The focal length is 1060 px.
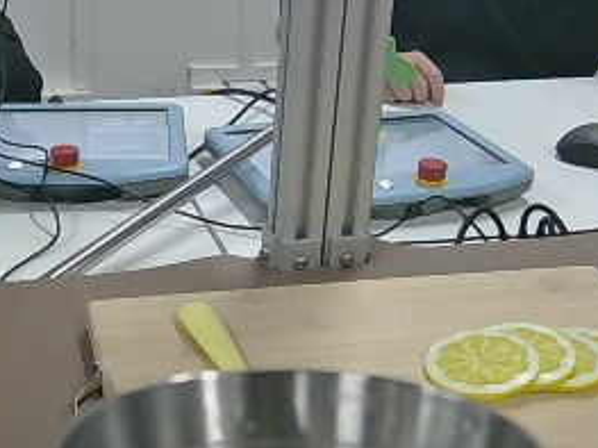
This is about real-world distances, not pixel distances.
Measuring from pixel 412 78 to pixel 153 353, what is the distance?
84.0cm

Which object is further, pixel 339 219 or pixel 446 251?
pixel 446 251

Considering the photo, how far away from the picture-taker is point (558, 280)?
2.222 ft

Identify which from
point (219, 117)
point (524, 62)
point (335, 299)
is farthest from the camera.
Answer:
point (524, 62)

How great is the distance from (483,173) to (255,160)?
23.1 cm

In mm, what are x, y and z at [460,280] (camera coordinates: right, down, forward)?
(99, 35, 665)

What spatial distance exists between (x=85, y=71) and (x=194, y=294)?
2.026m

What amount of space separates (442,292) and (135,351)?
0.651 ft

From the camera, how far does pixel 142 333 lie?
57.5 cm

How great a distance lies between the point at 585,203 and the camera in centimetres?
112.4

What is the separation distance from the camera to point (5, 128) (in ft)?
3.680

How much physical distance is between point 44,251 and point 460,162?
1.466 feet

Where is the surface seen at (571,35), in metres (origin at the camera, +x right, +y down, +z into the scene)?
(0.408, -0.284, 1.638)

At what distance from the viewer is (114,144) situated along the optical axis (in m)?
1.103

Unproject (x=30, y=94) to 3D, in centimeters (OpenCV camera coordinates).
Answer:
(-36.5, -17.7, 141.2)

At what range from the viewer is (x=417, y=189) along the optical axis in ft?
3.420

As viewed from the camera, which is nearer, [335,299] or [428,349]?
[428,349]

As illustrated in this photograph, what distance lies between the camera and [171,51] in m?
2.609

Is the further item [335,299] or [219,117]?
[219,117]

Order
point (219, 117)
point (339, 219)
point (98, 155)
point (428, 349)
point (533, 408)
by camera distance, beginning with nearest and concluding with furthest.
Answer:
point (533, 408)
point (428, 349)
point (339, 219)
point (98, 155)
point (219, 117)

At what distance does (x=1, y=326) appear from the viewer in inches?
23.76

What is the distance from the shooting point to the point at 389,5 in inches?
25.15

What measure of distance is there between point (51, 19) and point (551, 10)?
1.289 metres
